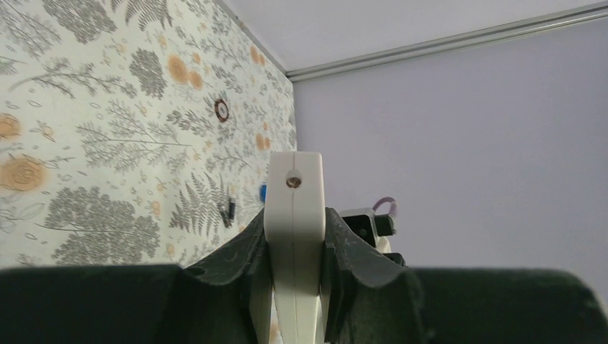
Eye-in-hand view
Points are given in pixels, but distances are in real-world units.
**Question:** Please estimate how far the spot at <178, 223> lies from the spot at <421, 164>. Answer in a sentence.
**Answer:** It's about 643 millimeters.

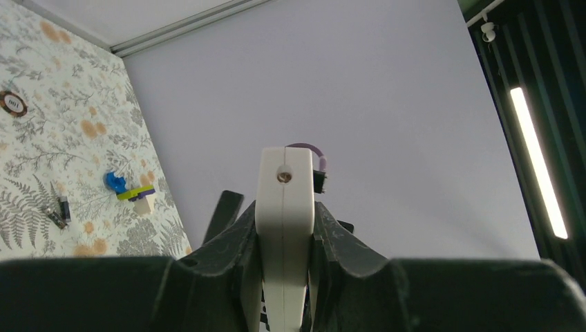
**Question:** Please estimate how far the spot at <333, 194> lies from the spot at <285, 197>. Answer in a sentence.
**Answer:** It's about 766 millimeters.

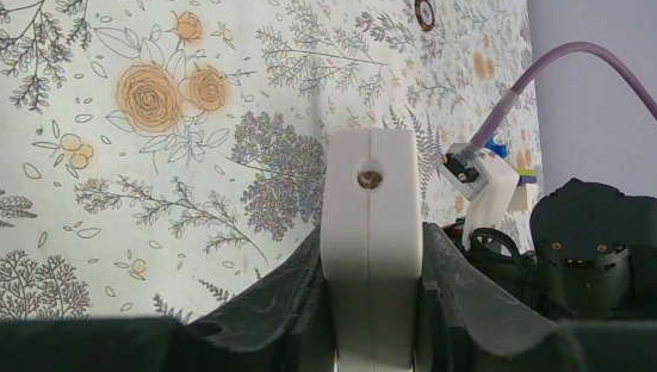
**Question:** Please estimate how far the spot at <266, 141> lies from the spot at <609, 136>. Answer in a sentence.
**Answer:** It's about 676 millimeters.

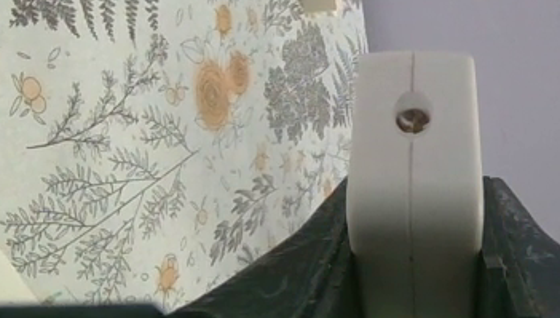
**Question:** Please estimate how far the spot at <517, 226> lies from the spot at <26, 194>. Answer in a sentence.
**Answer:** It's about 251 millimeters.

